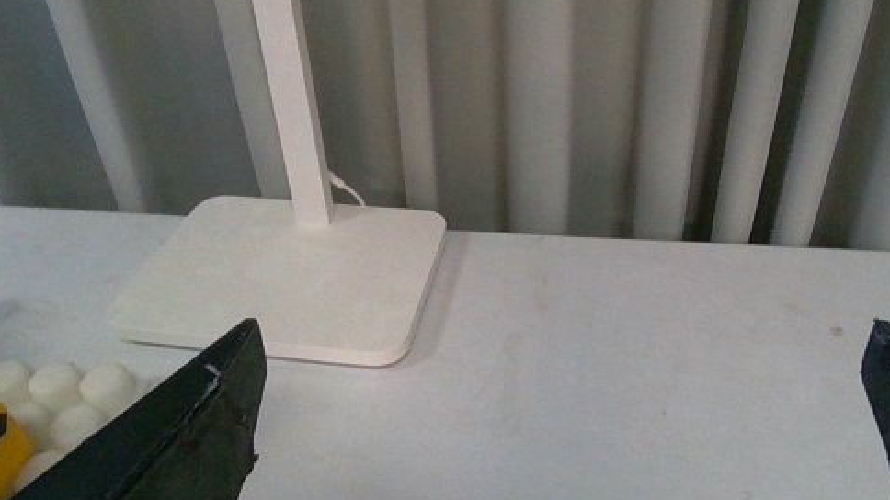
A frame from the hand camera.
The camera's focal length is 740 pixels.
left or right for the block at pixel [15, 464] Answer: Pretty sure it's left.
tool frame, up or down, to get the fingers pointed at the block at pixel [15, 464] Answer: Move down.
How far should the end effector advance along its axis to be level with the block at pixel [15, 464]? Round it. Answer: I'd say 16cm.
